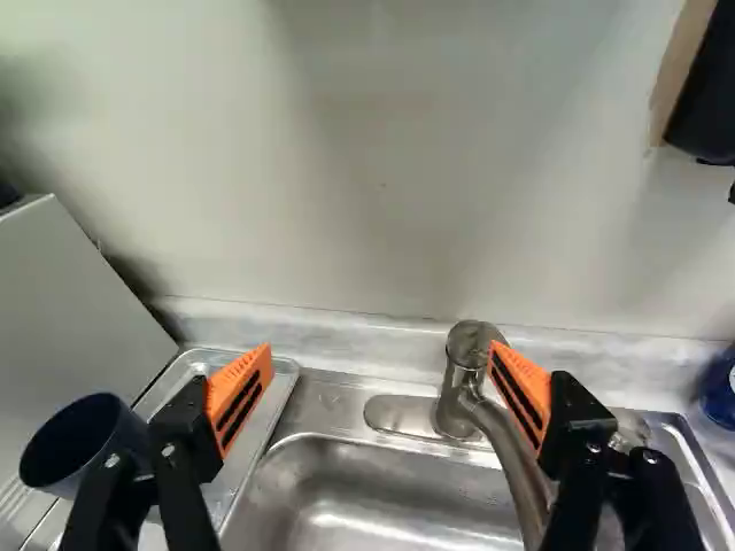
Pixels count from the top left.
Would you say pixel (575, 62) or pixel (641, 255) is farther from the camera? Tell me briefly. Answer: Between pixel (641, 255) and pixel (575, 62), the one that lies farther from the camera is pixel (641, 255).
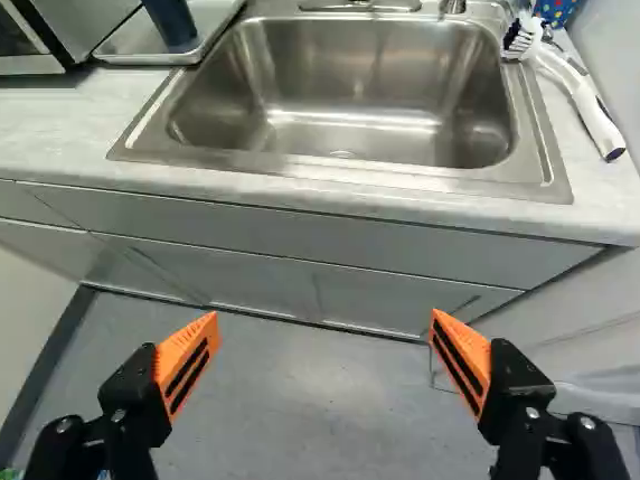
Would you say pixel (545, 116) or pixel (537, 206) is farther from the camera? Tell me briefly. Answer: Between pixel (537, 206) and pixel (545, 116), the one that lies farther from the camera is pixel (545, 116).
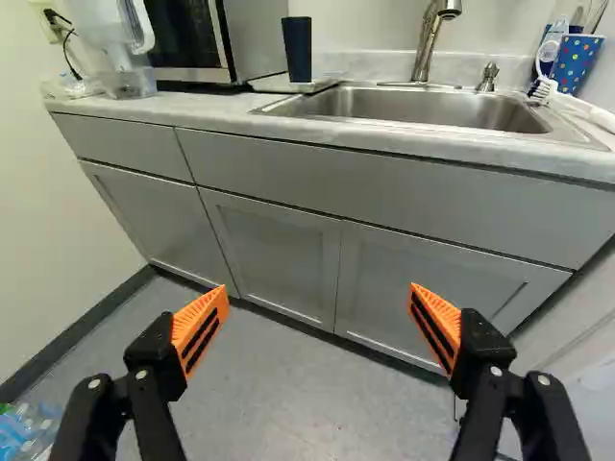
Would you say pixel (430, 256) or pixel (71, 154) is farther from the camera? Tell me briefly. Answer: Between pixel (71, 154) and pixel (430, 256), the one that lies farther from the camera is pixel (71, 154).
